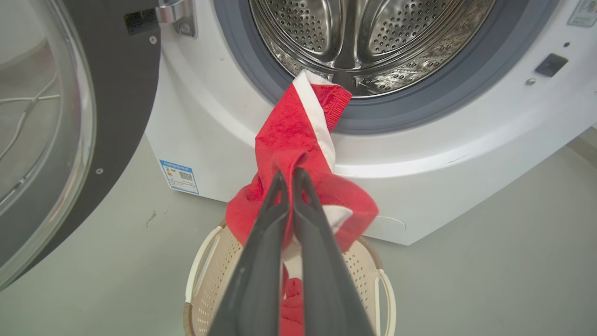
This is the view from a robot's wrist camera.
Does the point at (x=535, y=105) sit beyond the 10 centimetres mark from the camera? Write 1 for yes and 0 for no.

1

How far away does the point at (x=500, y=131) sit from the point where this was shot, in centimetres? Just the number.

29.6

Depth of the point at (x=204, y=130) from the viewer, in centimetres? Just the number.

37.5

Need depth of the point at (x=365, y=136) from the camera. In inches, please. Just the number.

13.9

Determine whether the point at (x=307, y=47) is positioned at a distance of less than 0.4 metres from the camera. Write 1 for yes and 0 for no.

0

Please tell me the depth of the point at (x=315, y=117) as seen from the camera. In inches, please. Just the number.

11.4

